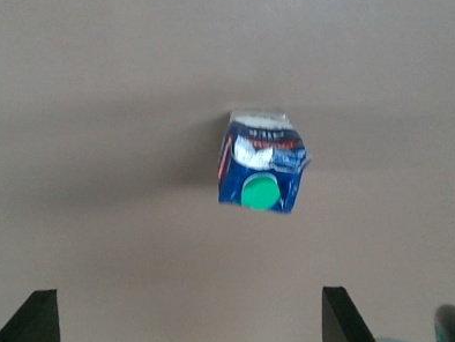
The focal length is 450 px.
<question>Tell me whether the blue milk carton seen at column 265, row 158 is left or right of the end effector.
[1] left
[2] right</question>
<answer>[2]</answer>
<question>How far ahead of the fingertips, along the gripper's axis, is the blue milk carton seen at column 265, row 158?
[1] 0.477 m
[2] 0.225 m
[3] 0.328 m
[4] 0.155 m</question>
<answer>[2]</answer>
